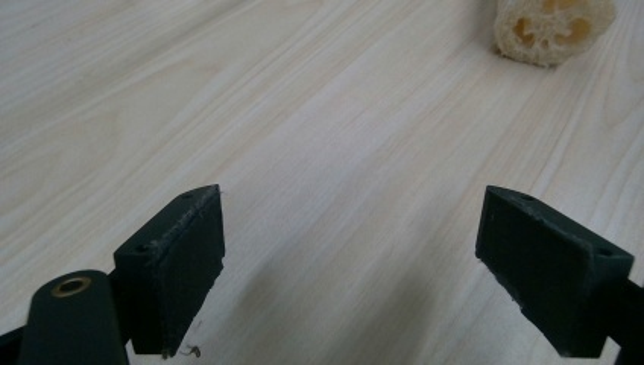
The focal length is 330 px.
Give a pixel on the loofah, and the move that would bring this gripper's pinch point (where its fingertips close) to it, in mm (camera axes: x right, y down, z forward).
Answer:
(555,25), offset (99, -81, 39)

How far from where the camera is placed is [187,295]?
0.074 meters

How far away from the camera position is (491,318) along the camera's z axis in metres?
0.114

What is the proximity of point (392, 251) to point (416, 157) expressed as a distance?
0.045 metres

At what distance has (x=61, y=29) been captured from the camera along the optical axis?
186 millimetres

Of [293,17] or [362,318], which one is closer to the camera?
[362,318]

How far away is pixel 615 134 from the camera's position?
15.4cm

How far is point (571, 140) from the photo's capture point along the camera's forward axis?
0.497 feet

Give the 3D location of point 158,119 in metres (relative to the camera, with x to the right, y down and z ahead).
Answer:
(-0.077, -0.030, 0.155)

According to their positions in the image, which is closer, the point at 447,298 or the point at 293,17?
the point at 447,298

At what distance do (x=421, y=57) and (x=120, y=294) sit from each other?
6.78 inches

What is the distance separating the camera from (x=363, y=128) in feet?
0.504

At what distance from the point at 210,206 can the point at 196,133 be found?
76mm

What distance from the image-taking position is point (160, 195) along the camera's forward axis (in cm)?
13.6

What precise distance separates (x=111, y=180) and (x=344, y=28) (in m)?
0.143

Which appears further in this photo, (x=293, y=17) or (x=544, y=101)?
(x=293, y=17)

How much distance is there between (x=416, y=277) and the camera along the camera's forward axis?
121 mm

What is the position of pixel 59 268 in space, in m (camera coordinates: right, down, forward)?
(-0.097, 0.032, 0.121)
